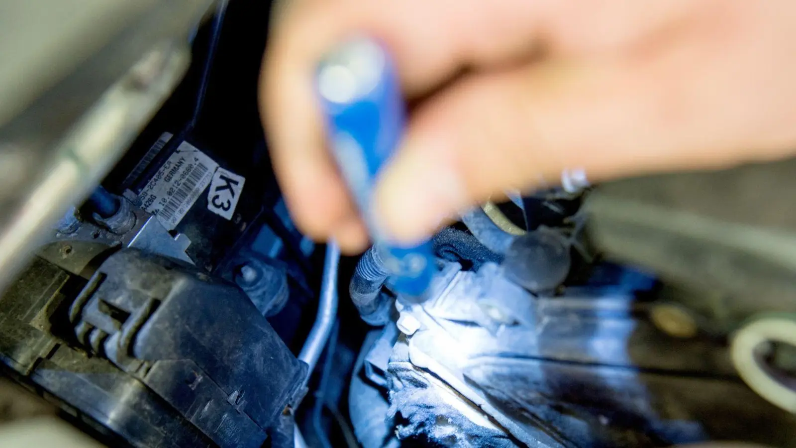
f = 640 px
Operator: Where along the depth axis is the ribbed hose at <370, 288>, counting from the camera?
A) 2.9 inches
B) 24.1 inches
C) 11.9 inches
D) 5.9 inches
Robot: C
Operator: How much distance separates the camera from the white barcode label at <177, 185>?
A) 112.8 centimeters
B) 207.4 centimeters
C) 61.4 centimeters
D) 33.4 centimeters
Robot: D
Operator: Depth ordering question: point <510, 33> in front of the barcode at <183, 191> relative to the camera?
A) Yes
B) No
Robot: A
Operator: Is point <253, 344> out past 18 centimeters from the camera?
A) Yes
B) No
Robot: A
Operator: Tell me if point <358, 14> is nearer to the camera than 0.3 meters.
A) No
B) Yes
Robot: B
